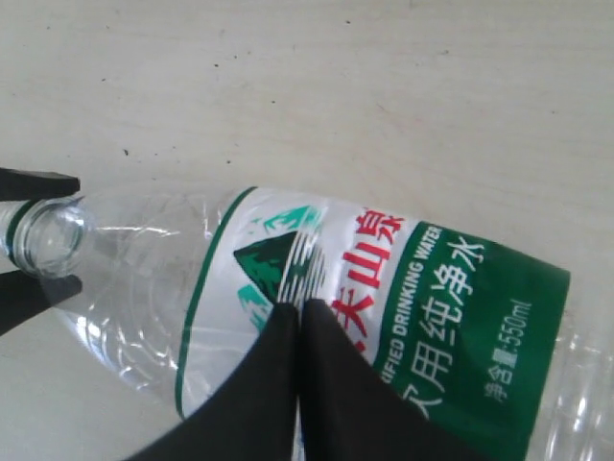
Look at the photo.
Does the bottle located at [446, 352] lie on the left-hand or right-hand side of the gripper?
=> right
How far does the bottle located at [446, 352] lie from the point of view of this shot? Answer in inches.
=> about 4in
